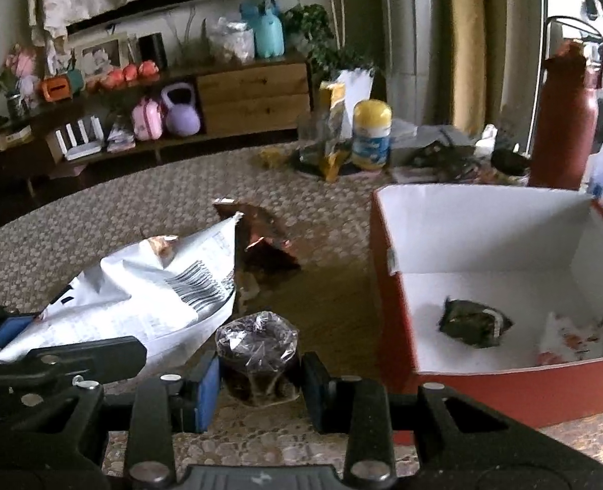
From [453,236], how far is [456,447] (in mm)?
350

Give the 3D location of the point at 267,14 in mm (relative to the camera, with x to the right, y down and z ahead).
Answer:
(-123, -1041, 1473)

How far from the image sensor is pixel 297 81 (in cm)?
158.4

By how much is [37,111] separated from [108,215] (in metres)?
1.57

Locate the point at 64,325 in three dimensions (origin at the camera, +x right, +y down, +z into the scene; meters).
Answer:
(-0.095, 0.032, 0.129)

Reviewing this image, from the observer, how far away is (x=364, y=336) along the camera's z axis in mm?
348

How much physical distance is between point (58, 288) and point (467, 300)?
0.49 metres

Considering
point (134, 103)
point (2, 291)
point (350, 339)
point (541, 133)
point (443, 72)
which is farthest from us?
point (134, 103)

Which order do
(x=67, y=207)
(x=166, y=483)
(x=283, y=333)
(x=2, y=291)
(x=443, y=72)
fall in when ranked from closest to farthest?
(x=166, y=483)
(x=283, y=333)
(x=2, y=291)
(x=67, y=207)
(x=443, y=72)

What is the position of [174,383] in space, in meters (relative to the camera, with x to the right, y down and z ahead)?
(-0.032, 0.035, 0.088)

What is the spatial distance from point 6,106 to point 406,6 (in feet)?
7.13

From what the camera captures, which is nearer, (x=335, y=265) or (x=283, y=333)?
(x=283, y=333)

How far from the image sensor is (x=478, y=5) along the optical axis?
1.23m

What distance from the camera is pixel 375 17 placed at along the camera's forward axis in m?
1.56

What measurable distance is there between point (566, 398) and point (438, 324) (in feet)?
0.50

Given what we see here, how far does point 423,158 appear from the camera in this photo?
59.1 centimetres

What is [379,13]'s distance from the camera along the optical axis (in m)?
1.55

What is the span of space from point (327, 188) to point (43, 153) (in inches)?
69.49

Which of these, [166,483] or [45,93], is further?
[45,93]

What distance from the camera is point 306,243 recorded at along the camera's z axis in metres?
0.47

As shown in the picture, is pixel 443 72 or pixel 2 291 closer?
pixel 2 291

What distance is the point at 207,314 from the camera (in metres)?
0.17

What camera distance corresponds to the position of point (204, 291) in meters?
0.17
